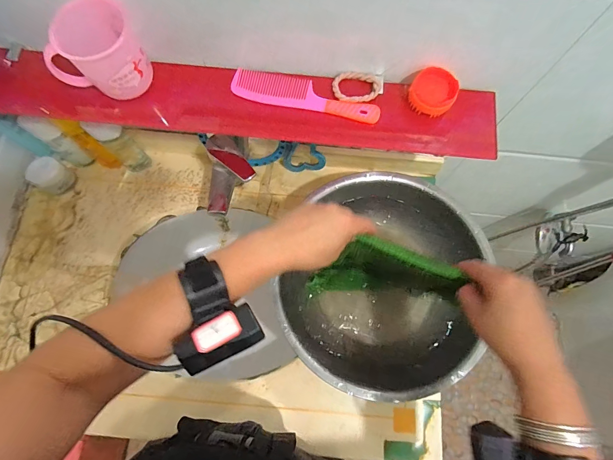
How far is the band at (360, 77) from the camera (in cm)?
44.9
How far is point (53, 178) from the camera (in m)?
0.623
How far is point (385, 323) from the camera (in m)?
0.518
